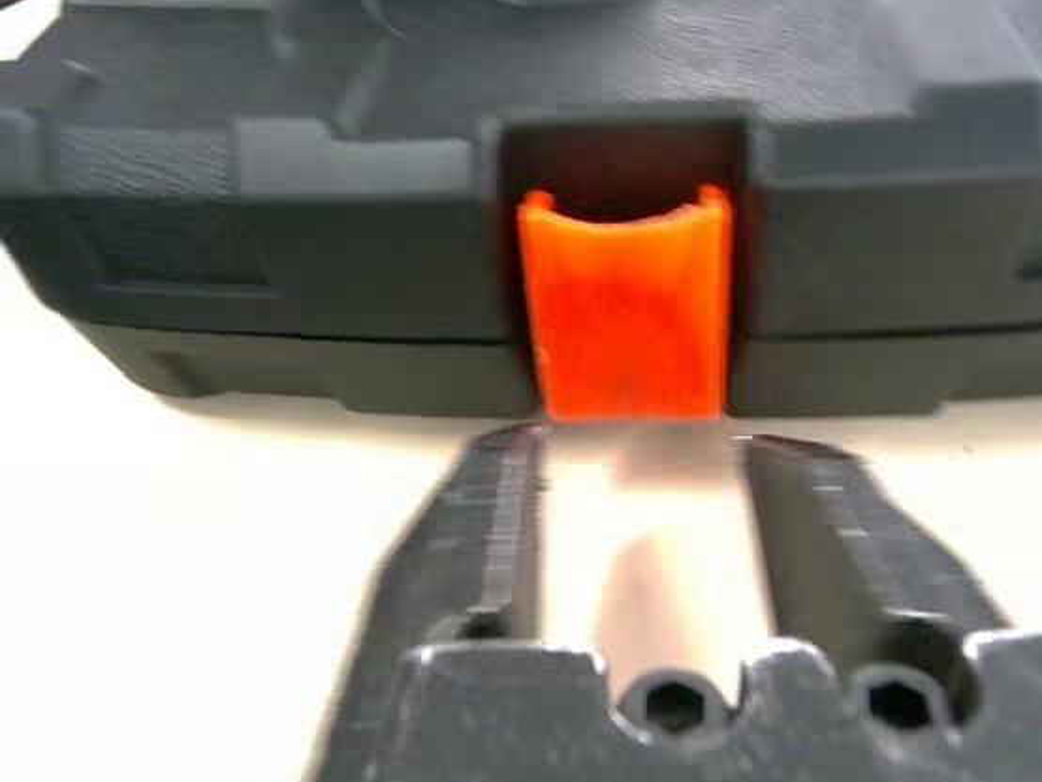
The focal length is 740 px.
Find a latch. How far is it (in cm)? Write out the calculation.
Pixel: (625, 303)
Opposite edges: (525, 302), (728, 302)
Span in pixels = 728 - 525 = 203 px
Actual span ≈ 2.9 cm
Depth = focal length × actual span / span in pixels = 740 × 2.9 / 203 = 10.6 cm
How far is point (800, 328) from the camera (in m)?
0.113
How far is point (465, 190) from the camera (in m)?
0.097
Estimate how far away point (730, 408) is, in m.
0.137
